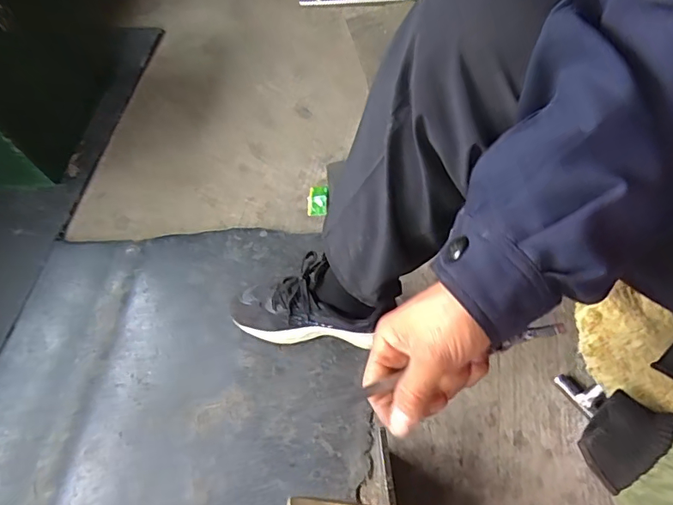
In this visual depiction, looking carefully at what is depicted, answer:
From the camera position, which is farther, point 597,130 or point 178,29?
point 178,29

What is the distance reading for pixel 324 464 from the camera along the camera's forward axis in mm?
644

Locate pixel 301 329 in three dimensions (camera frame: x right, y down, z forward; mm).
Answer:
(-51, 112, 717)

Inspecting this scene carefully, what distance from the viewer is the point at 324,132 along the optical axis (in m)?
0.953

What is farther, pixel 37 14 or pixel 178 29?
pixel 178 29

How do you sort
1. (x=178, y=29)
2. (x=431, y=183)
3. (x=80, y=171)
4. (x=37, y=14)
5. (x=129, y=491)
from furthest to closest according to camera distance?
(x=178, y=29) → (x=80, y=171) → (x=37, y=14) → (x=129, y=491) → (x=431, y=183)

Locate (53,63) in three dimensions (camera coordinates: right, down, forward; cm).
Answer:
(-50.2, -33.6, 87.4)

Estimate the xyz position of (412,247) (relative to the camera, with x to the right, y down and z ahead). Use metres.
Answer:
(0.085, -0.005, 0.547)

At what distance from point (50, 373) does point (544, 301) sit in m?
0.731

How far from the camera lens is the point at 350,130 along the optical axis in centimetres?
94.7

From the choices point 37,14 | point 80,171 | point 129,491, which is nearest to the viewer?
point 129,491

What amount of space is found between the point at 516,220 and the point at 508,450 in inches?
16.41

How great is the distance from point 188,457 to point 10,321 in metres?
0.413

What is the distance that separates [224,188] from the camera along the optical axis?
35.88 inches

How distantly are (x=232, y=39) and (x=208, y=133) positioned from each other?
225mm

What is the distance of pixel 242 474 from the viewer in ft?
2.129

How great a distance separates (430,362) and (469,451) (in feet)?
1.250

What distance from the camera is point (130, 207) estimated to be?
0.901m

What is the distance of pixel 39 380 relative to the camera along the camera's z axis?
2.442 feet

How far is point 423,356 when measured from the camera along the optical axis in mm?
316

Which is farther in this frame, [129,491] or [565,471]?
[129,491]

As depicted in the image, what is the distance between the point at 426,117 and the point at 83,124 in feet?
2.572

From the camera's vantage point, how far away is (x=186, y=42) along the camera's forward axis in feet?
3.526
